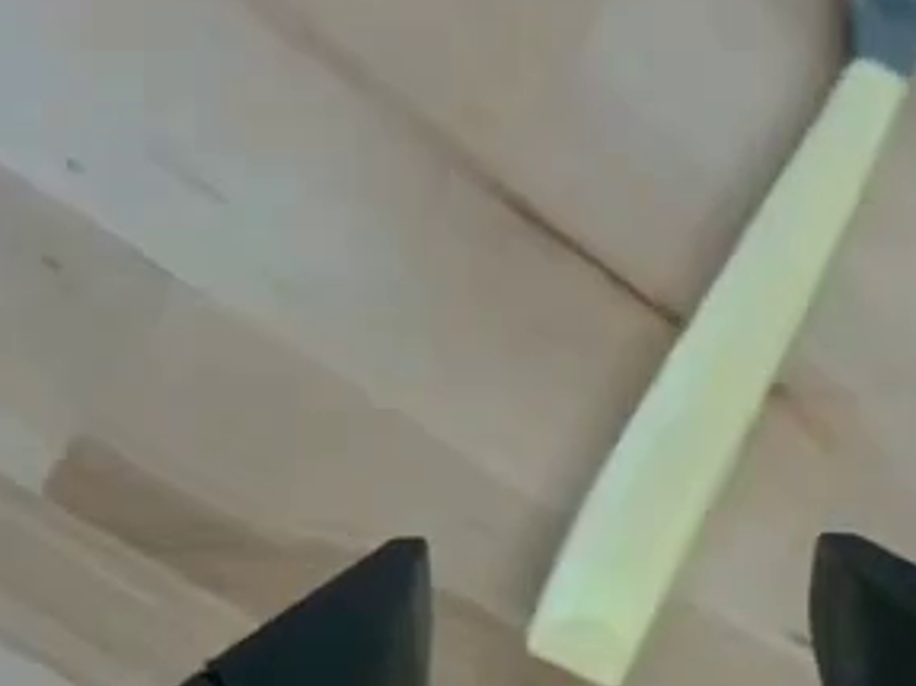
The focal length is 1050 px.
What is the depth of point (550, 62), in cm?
16.4
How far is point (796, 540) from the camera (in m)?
0.19
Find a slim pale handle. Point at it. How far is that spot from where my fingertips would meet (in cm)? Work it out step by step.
Where the fingertips would meet: at (649, 593), depth ≈ 10.9 cm
Slim pale handle: at (668, 467), depth ≈ 17.6 cm
Forward = object depth − fingertip depth = 17.6 − 10.9 = 6.7 cm
Right of the fingertips ≈ 1.0 cm
Down from the fingertips ≈ -1.0 cm
Straight-line distance = √(forward² + right² + down²) = √(6.7² + 1.0² + (-1.0)²) = 6.8 cm
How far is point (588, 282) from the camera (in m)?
0.17
